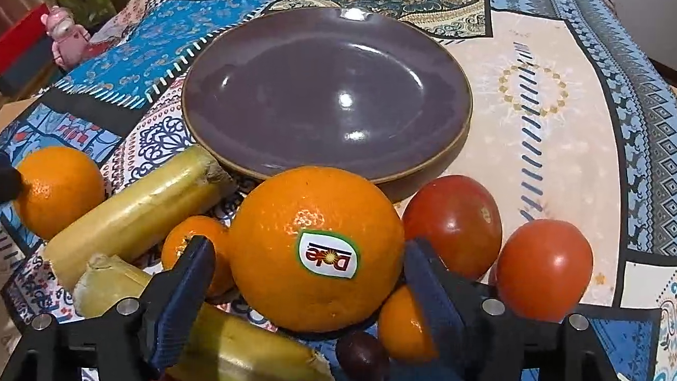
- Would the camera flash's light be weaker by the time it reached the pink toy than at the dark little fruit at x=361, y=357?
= yes
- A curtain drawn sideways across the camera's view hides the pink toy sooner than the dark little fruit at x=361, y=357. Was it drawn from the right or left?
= left
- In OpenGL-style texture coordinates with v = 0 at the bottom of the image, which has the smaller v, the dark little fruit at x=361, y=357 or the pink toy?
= the dark little fruit
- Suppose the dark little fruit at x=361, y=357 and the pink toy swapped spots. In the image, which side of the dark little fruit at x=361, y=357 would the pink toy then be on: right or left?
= right
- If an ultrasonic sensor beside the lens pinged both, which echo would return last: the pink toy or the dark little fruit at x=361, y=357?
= the pink toy
